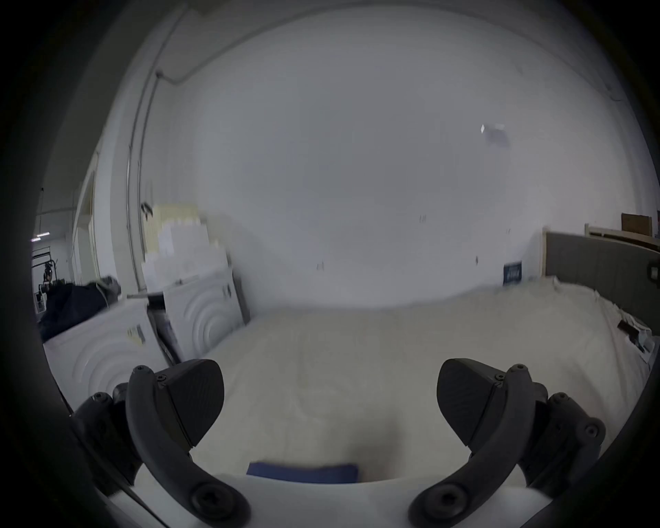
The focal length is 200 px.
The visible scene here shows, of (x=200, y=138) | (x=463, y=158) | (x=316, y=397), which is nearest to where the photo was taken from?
(x=316, y=397)

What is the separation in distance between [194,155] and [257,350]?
5.599ft

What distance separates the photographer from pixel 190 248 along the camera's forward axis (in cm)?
92.0

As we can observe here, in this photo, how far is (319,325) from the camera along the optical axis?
1010mm

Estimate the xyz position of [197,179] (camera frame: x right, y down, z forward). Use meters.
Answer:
(-1.140, -0.730, 1.318)

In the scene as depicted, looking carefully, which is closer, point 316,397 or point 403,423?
point 403,423

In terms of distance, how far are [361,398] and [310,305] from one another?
828mm

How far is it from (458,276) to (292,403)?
1093 millimetres

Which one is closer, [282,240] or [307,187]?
[307,187]

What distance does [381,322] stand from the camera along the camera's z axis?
92.1 cm

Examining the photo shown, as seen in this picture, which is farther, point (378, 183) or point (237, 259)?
point (237, 259)

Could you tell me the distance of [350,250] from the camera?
3.745ft

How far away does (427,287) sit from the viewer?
1070 mm

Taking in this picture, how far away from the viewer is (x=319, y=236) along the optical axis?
1.171 m

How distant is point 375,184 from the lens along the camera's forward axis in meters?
1.044

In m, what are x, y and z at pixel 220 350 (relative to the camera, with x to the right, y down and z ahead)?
(-0.554, 0.429, 0.816)

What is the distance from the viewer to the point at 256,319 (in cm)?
124.1

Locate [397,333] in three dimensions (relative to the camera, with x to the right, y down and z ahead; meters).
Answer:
(0.293, 0.300, 0.786)

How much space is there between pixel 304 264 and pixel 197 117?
179.7 cm

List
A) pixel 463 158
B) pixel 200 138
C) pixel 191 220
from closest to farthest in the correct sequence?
pixel 463 158 < pixel 191 220 < pixel 200 138

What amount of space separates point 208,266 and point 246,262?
31.3 cm

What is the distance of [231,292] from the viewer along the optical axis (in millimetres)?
1157

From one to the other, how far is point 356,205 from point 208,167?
1249 mm
